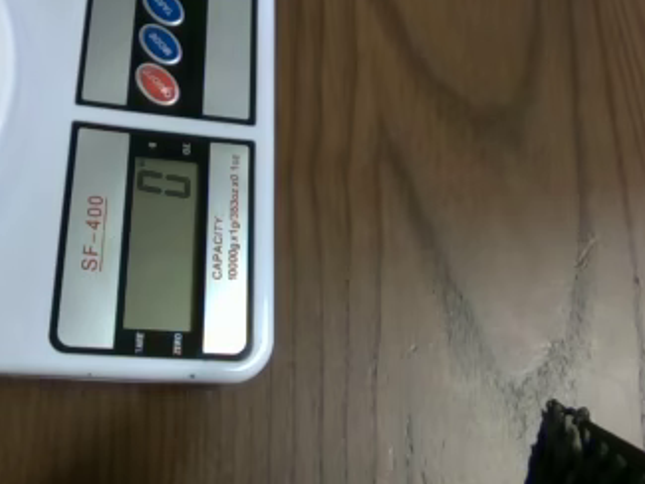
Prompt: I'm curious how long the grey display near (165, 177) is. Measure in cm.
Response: 5.1

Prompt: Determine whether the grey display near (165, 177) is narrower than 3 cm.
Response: yes

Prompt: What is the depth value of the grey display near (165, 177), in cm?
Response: 19.4

